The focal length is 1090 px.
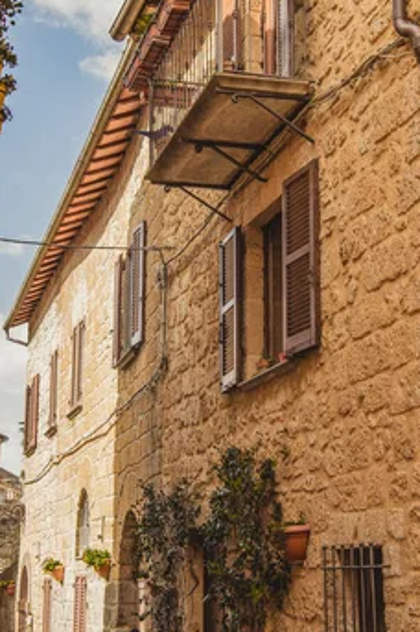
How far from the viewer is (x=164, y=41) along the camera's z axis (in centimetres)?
974

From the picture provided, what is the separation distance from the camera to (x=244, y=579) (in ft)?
26.5

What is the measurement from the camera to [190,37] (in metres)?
9.29

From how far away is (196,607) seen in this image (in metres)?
9.88

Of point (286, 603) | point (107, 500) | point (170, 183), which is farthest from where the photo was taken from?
point (107, 500)

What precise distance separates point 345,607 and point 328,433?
3.60 feet

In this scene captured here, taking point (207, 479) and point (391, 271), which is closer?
point (391, 271)

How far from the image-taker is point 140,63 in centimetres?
1015

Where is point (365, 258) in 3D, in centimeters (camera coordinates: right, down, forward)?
(96, -35, 671)

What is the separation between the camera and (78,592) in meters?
15.1

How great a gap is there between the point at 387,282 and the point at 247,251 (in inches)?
108

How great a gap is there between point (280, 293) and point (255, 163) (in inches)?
42.7

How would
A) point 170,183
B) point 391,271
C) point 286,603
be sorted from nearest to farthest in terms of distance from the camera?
point 391,271, point 286,603, point 170,183

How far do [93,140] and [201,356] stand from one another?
475 cm

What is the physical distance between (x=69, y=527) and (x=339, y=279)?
10.5 metres

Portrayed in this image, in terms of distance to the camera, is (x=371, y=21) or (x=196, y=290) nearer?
(x=371, y=21)

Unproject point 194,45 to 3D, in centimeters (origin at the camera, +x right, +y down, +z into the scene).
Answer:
(-13, -225, 907)

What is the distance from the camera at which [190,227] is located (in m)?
10.9

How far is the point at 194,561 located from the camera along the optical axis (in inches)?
391

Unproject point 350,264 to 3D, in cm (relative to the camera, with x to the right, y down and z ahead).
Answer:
(90, -33, 691)

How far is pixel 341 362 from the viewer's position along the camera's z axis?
273 inches

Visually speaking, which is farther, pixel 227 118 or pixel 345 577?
pixel 227 118

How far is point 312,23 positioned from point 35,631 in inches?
549
